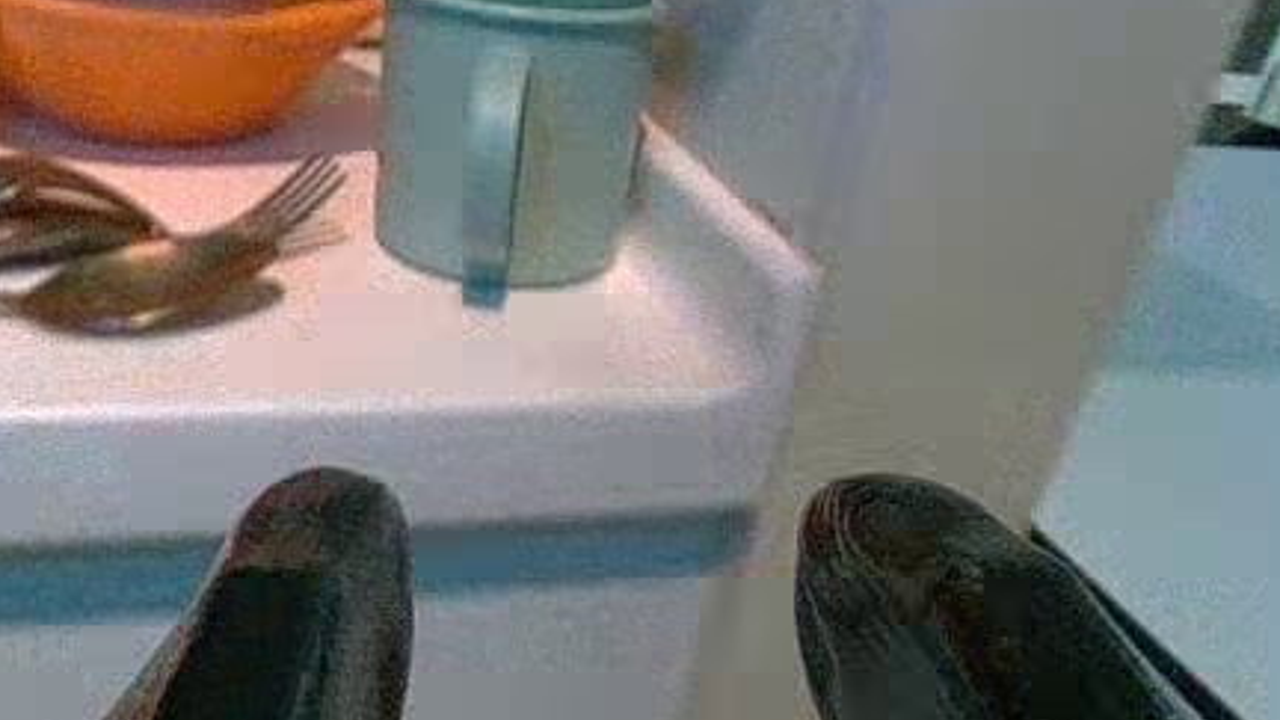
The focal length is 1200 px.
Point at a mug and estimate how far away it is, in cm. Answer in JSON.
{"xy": [520, 63], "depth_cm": 31.3}
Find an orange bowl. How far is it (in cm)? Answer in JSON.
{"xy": [125, 72], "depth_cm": 38.4}
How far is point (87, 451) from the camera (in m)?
0.27
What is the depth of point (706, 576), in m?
0.35
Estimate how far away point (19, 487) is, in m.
0.27
